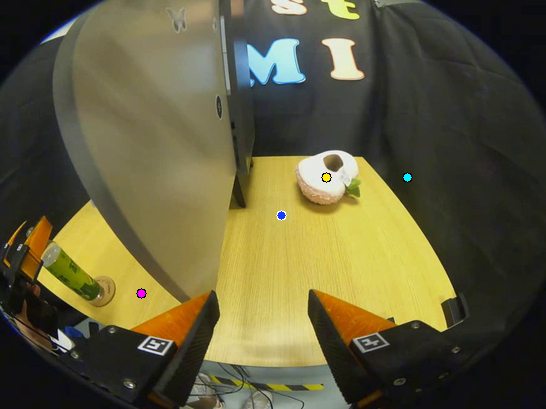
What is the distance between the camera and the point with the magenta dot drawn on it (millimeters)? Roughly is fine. Somewhere near 287 mm.
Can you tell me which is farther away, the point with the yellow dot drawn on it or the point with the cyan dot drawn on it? The point with the cyan dot drawn on it, I'd say.
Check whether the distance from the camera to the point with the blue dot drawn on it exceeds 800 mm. no
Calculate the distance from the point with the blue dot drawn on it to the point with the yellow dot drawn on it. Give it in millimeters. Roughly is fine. Roughly 149 mm in a straight line.
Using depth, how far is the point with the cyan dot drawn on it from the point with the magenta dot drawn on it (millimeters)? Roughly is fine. My estimate is 1021 mm.
